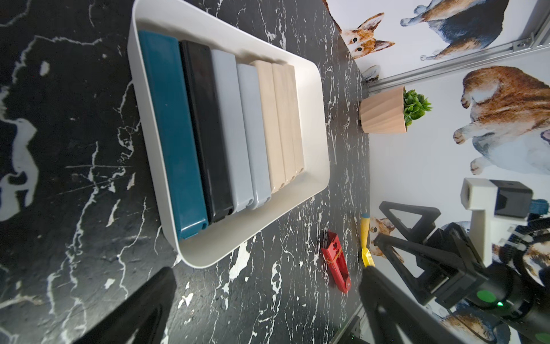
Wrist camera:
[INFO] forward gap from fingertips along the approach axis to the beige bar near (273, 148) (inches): 6
